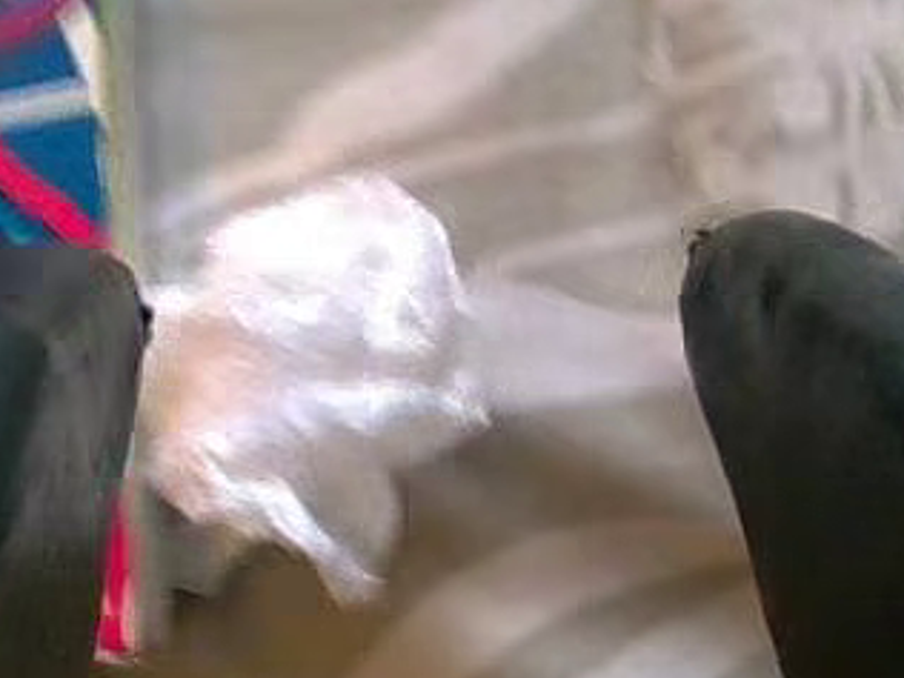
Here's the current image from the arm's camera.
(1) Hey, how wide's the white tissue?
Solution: around 38 millimetres
